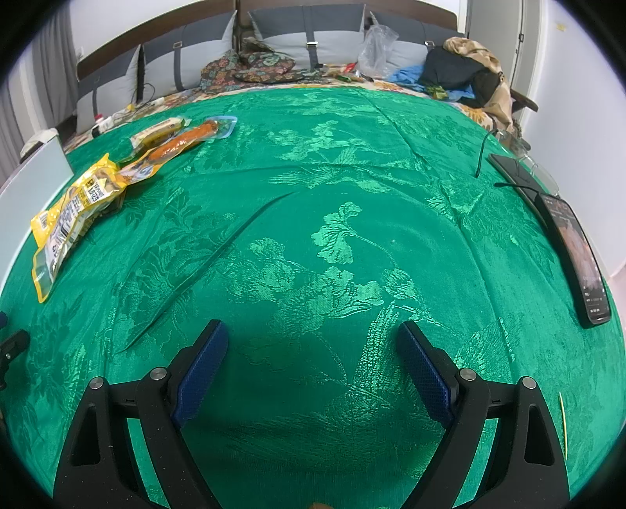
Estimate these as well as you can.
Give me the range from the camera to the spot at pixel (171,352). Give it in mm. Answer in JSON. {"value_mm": 109}
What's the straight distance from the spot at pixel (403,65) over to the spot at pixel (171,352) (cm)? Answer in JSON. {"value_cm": 135.2}
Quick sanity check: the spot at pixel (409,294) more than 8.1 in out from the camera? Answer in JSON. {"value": false}
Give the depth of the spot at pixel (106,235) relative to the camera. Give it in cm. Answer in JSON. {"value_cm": 16.5}
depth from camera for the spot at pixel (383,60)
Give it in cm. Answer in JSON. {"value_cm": 82.6}
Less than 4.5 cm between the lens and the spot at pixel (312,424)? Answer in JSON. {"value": false}
